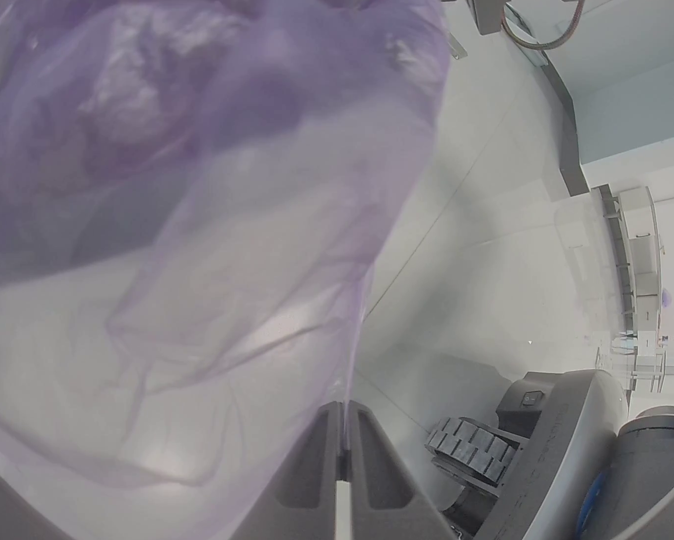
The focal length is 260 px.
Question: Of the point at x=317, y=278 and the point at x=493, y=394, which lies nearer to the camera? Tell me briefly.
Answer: Pretty sure it's the point at x=317, y=278.

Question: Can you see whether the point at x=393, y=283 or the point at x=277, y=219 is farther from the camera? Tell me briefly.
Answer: The point at x=393, y=283 is the farther one.

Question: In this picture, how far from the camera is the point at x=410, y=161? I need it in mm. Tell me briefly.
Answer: That's 336 mm.

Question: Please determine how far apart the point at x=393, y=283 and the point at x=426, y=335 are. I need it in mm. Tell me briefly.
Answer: 104 mm

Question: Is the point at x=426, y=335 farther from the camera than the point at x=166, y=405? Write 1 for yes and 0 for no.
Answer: 1

